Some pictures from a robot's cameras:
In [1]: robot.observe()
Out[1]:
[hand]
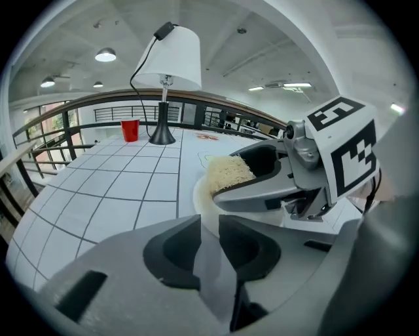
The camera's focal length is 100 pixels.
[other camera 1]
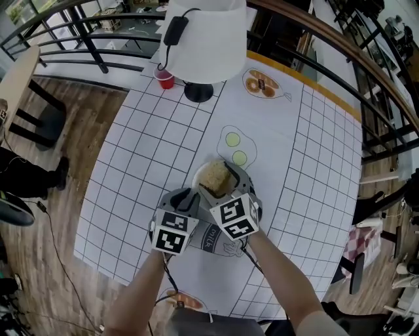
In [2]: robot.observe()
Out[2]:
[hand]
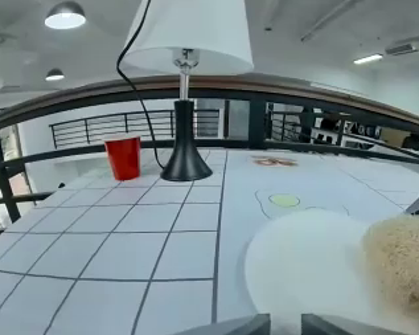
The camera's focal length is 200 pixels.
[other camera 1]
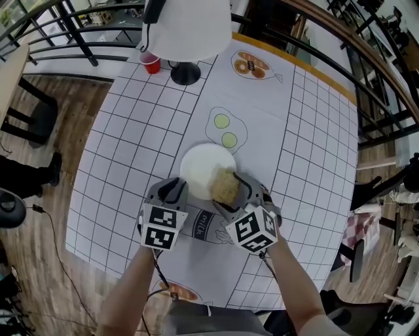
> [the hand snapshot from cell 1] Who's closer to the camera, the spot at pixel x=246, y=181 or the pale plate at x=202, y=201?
spot at pixel x=246, y=181
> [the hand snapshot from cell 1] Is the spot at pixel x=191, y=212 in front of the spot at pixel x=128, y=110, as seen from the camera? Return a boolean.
true
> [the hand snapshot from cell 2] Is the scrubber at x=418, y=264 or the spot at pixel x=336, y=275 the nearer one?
scrubber at x=418, y=264
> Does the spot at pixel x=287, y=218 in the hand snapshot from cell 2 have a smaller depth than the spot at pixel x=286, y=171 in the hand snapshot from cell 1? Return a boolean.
false
